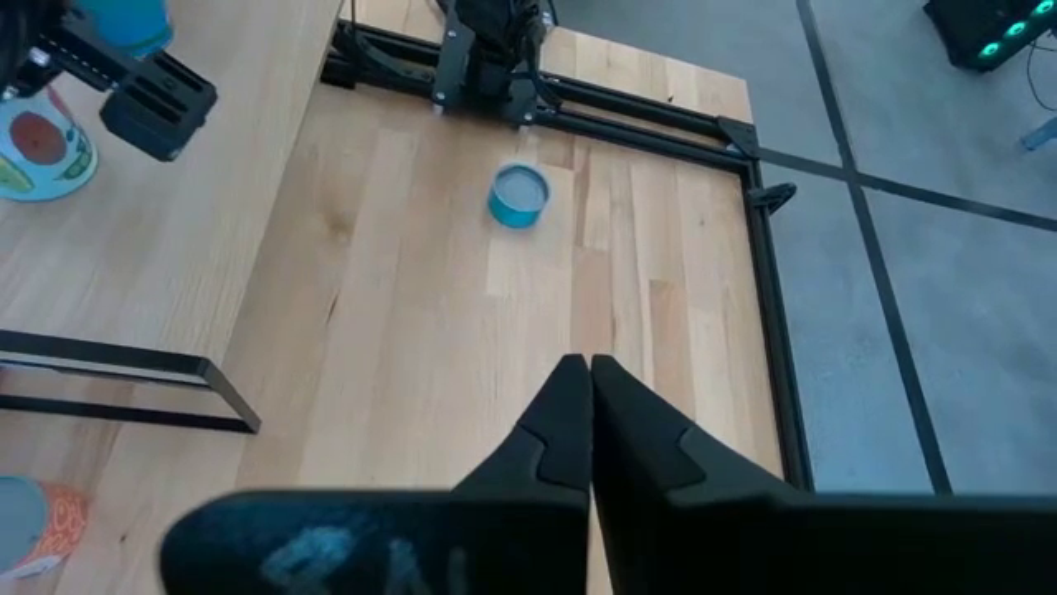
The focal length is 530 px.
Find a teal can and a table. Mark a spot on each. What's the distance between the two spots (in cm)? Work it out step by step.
Teal can: at (519, 195), depth ≈ 58.7 cm
Table: at (545, 306), depth ≈ 57.0 cm
Gap in the image plane ≈ 12.5 cm
Depth gap = 58.7 − 57.0 = 1.7 cm
Total distance = √(gap in the image plane² + depth gap²) = √(12.5² + 1.7²) = 12.6 cm
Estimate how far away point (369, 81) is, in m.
0.626
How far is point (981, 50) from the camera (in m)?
2.774
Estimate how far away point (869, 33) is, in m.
2.755
